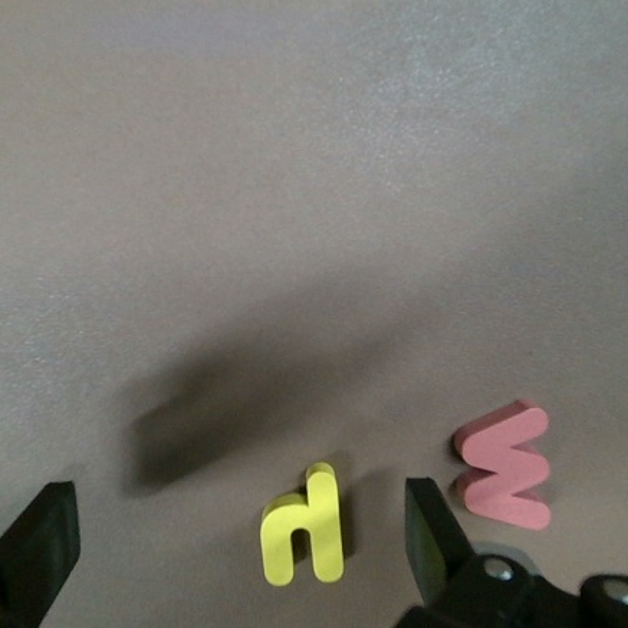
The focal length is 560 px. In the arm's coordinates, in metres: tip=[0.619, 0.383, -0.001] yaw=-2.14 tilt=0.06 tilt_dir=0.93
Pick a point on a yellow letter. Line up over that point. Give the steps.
Yellow letter: at (315, 513)
Spot straight below the gripper: (242, 486)
Offset right in the image ≈ 0.021 m
Offset up in the image ≈ -0.005 m
Image right, in the arm's axes = (cos(yaw), sin(yaw)) = (cos(-2.14), sin(-2.14)) = (-0.539, -0.842)
Image up, in the arm's axes = (-sin(yaw), cos(yaw)) = (0.842, -0.539)
Move = offset right × image right + offset up × image up = 0.021 × (-0.539, -0.842) + (-0.005) × (0.842, -0.539) = (-0.016, -0.015) m
New position = tip + move = (0.619, 0.383) + (-0.016, -0.015) = (0.603, 0.368) m
Distance to move = √((-0.016)² + (-0.015)²) = 0.022 m
Lined up before the move (within 0.02 m)? 0.022 ≥ 0.02, so no
